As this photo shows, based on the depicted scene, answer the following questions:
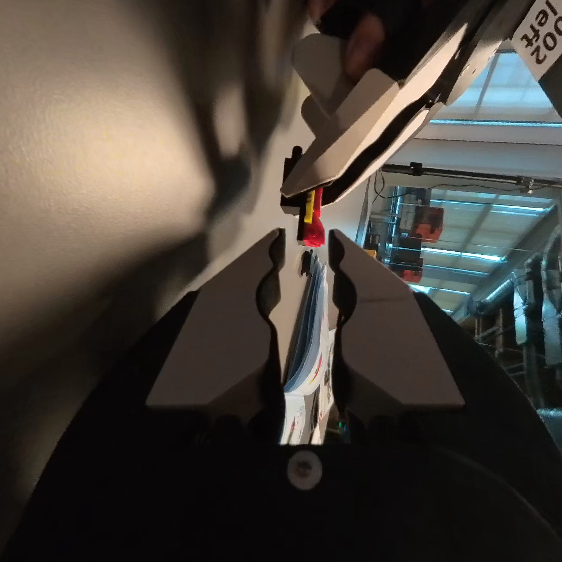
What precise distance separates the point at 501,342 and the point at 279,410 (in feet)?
18.972

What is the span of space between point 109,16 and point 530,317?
16.397 ft

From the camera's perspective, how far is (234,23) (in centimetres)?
11.5

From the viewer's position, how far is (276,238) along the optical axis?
122 millimetres

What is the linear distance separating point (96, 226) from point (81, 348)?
0.031 metres

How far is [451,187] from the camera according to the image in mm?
3248

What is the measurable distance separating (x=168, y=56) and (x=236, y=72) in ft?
0.133

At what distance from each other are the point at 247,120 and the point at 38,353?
4.60 inches

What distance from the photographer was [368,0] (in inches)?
4.49

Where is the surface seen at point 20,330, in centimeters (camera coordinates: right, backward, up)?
(-5.4, -7.1, -1.0)

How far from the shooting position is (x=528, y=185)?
763mm

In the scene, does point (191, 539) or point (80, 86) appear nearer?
point (191, 539)

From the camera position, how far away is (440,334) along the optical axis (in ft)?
0.254

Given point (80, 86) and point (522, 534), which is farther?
point (80, 86)

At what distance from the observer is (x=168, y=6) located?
0.086 metres

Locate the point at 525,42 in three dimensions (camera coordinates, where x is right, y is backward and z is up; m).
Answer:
(0.134, -0.145, 0.130)

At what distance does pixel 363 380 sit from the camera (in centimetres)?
6.9

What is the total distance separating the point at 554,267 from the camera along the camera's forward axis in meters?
3.205

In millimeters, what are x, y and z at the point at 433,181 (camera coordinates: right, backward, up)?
(1804, -3321, 1170)

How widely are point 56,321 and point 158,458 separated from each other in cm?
4.1
